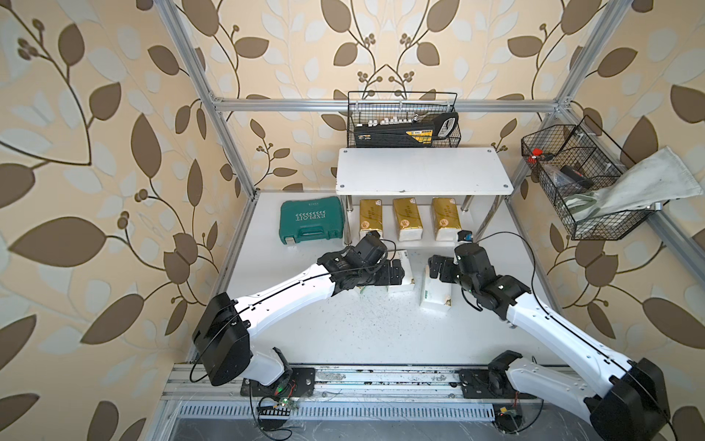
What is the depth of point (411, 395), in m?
0.74
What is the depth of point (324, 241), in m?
1.06
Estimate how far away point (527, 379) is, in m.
0.59
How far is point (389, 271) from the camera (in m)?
0.69
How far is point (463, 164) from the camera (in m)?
0.82
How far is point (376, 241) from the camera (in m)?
0.61
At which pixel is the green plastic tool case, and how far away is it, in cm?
(302, 220), 106.6 cm
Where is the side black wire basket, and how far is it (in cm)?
(553, 156), 90.4 cm
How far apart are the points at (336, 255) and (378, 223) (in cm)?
38.0
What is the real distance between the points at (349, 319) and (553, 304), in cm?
71.3
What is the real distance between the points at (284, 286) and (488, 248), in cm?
82.7
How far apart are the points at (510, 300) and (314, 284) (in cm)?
38.9
